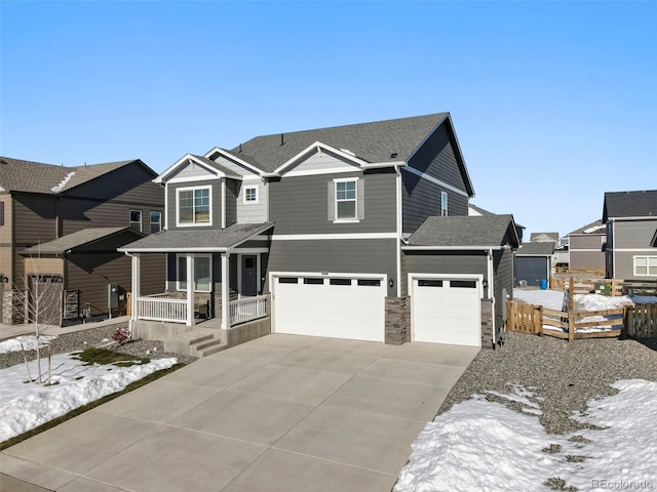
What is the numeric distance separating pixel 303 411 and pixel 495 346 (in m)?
7.86

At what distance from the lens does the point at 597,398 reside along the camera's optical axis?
9.62 metres

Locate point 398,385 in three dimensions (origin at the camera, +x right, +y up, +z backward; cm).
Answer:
(174, -348, -1083)

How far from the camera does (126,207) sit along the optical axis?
24.7 metres

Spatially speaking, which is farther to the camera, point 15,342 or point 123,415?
point 15,342

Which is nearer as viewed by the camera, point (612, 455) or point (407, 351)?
point (612, 455)

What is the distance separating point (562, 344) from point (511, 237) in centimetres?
549

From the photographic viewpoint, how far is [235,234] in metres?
16.6

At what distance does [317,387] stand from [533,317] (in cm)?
932

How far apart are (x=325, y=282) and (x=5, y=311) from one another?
1522 centimetres

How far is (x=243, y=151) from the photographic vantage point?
2180 cm

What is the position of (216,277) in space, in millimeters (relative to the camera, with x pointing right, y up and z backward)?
(-4720, -1315, -18328)

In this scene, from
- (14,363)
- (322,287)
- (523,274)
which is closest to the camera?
(14,363)

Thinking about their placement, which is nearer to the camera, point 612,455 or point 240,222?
point 612,455

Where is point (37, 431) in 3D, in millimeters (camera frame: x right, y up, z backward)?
(-5725, -3645, -8586)

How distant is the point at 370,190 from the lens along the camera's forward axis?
15883 mm

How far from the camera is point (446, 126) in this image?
2023 cm

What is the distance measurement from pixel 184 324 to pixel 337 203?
7.16 meters

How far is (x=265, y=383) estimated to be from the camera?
11.1 metres

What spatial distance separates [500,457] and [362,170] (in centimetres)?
1105

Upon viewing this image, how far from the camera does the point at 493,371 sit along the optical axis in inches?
465

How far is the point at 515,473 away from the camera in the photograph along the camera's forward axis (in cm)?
643

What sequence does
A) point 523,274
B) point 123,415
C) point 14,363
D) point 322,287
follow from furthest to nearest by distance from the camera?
point 523,274 > point 322,287 > point 14,363 > point 123,415
